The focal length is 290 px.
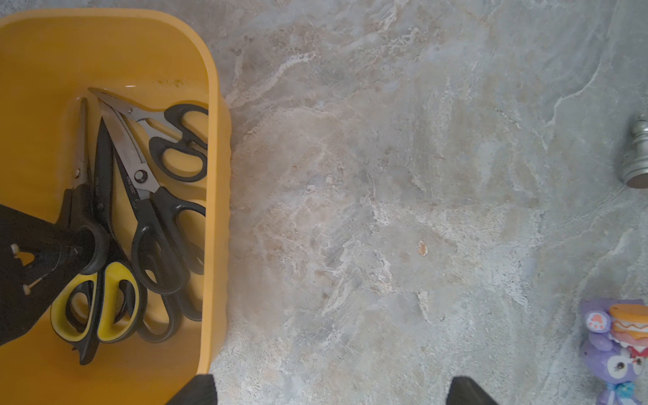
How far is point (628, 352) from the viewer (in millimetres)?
193

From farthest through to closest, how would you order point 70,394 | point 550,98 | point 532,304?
point 550,98
point 532,304
point 70,394

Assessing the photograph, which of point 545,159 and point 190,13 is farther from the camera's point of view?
point 190,13

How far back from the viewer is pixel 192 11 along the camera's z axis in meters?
0.270

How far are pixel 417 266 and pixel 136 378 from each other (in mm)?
234

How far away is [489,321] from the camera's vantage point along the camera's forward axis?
22.8cm

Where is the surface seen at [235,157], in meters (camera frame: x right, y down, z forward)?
(-0.074, -0.034, 0.251)

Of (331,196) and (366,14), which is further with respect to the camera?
(366,14)

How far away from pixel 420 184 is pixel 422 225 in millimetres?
32

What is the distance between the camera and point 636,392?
218mm

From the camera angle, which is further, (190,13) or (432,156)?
(190,13)

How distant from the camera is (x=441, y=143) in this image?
9.78 inches

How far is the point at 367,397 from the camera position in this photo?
0.729ft

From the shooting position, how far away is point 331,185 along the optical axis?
0.246m

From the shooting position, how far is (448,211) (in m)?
0.241

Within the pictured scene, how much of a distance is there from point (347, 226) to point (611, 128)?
0.239 m

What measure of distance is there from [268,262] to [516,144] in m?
0.229

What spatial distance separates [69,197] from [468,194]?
1.064 ft

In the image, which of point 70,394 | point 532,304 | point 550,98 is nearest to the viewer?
point 70,394

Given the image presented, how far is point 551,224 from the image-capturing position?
0.778 feet

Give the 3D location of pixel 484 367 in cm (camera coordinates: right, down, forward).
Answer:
(13.0, 12.4, 22.3)

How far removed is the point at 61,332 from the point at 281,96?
0.782ft

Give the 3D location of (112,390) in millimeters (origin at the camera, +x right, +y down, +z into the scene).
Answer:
(-154, 128, 208)
